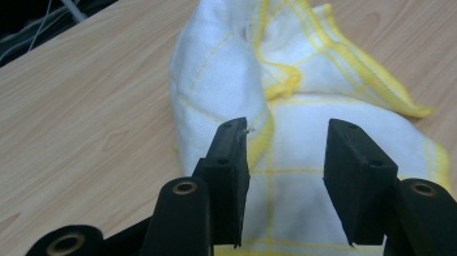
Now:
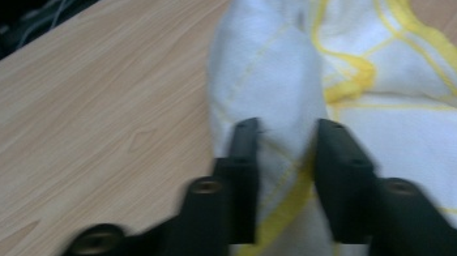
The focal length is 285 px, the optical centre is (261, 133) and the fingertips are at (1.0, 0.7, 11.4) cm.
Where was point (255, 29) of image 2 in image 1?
[208, 35]
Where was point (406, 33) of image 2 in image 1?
[325, 48]
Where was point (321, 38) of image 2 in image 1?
[263, 52]
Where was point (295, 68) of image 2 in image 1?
[240, 64]
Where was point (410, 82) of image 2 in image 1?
[326, 82]
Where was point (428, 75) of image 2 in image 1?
[338, 76]
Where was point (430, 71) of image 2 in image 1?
[338, 73]
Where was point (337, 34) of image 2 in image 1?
[275, 50]
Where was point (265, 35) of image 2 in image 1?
[216, 40]
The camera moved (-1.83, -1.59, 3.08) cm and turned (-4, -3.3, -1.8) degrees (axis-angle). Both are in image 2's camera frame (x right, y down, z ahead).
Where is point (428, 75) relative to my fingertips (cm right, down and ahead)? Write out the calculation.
Same point in image 1: (338, 76)
Lens distortion: small
Without the rotation = (338, 76) rotated by (4, 3.3, 1.8) degrees = (360, 57)
Disparity in x = 360 - 428 = -68 px
Pixels from centre = 360 - 261 = 99 px
Depth = (focal length * move right - pixels from centre * move ahead) / disparity = (285 * (-1.83) - 99 * 3.08) / (-68) = (-521.55 - 304.92) / (-68) = -826.47 / (-68) = 12.2 cm
Right of the camera ~ 7.3 cm
Down from the camera ~ -2.5 cm
Offset = (right, down, depth) - fingertips = (7.3, -2.5, 12.2) - (1.0, 0.7, 11.4) = (6.3, -3.2, 0.8) cm
Between the fingers? no
